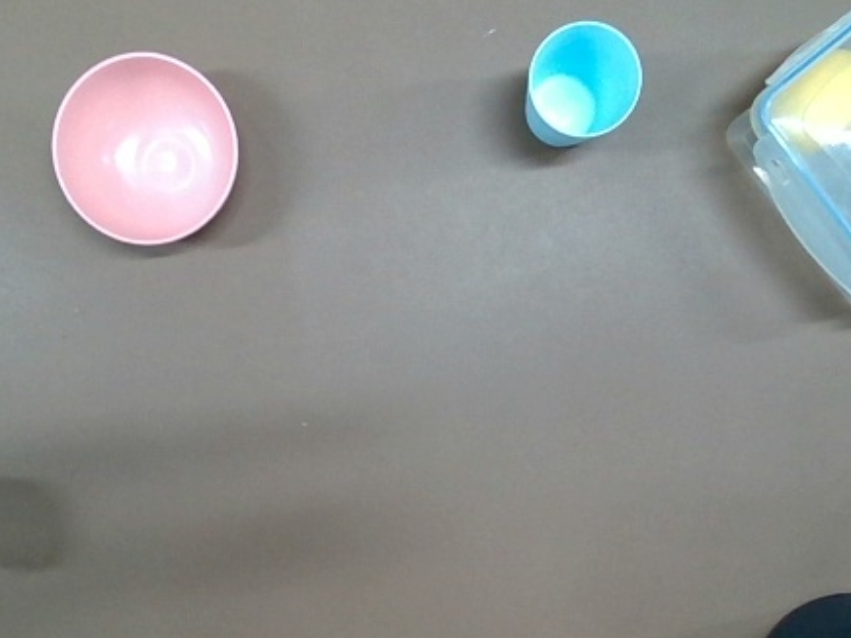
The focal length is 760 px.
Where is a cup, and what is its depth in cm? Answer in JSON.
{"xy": [586, 67], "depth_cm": 56.1}
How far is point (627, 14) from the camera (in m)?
0.577
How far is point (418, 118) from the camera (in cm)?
58.7
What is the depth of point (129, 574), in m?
0.632
